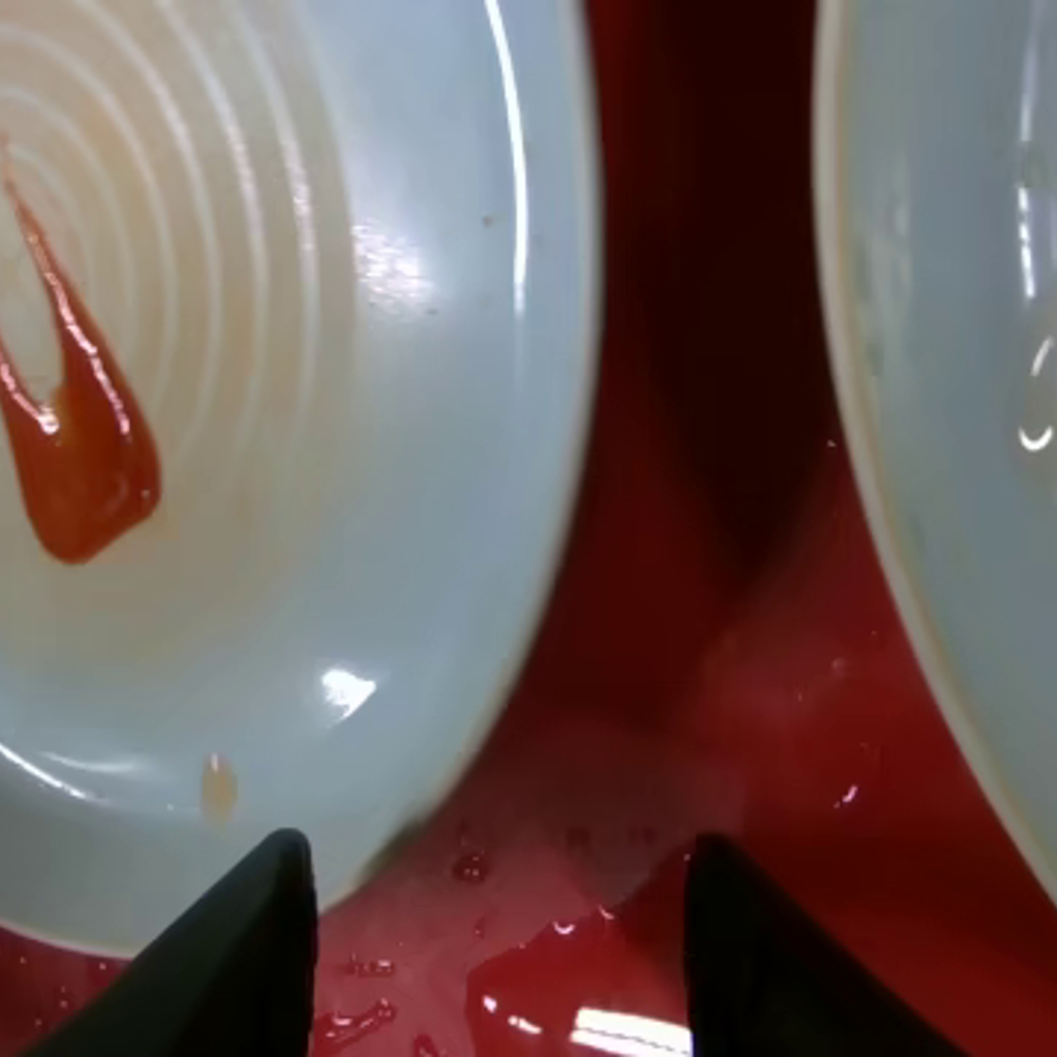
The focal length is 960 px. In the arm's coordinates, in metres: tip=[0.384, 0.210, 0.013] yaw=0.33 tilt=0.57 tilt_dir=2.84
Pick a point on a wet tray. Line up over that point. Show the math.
Wet tray: at (714, 679)
Spot straight below the gripper: (579, 803)
Error right in the image: about 0.015 m
Error up in the image: about 0.017 m
Image right, in the arm's axes = (cos(yaw), sin(yaw)) = (cos(0.33), sin(0.33)) = (0.946, 0.324)
Image up, in the arm's axes = (-sin(yaw), cos(yaw)) = (-0.324, 0.946)
Move = error right * image right + error up * image up = 0.015 * (0.946, 0.324) + 0.017 * (-0.324, 0.946) = (0.009, 0.021) m
Target = tip + move = (0.384, 0.210) + (0.009, 0.021) = (0.393, 0.231) m
Length of the move = sqrt(0.009^2 + 0.021^2) = 0.023 m
Lined up already (within 0.02 m)? 0.023 >= 0.02, so no
